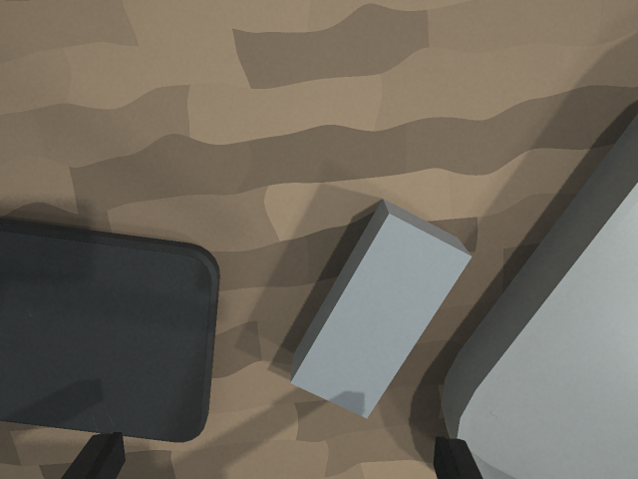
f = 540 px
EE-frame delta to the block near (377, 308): Right: 2.8 centimetres, up: 2.0 centimetres, forward: 4.1 centimetres
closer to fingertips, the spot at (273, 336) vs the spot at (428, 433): The spot at (273, 336)
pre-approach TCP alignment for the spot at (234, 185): Left: 1.8 centimetres, up: 5.6 centimetres
